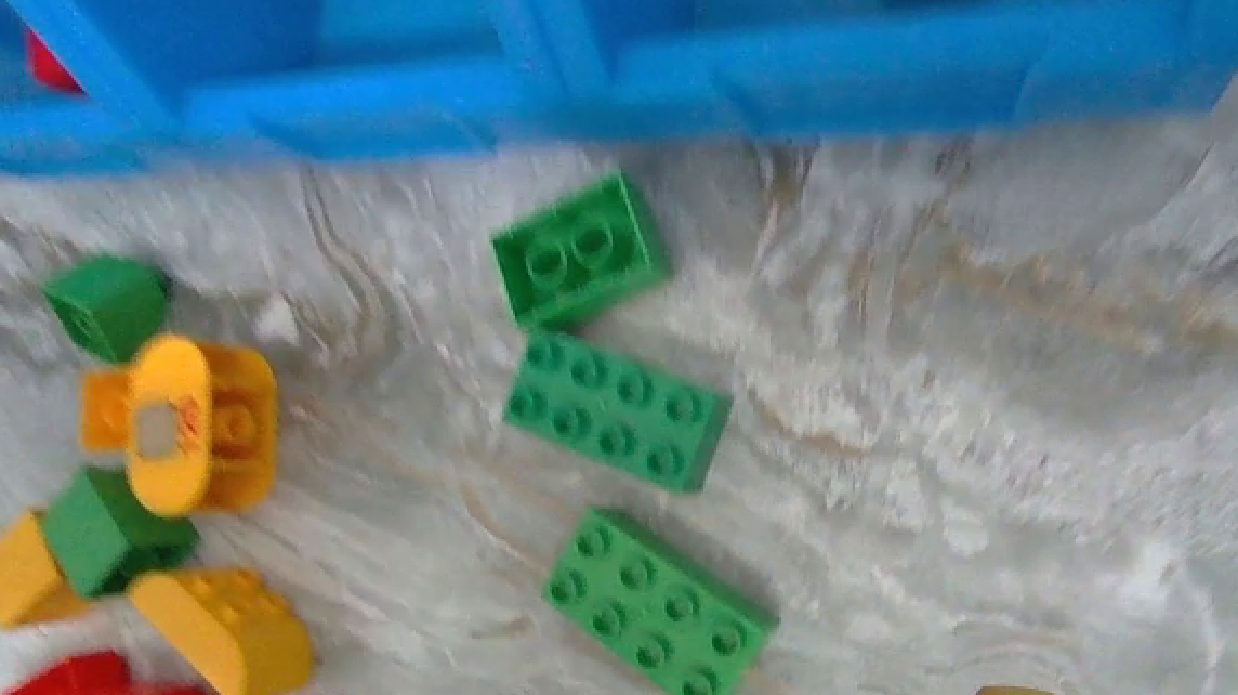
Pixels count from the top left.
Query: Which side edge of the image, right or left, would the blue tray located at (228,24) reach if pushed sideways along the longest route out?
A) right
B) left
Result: A
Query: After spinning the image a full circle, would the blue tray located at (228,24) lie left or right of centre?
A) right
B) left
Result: B
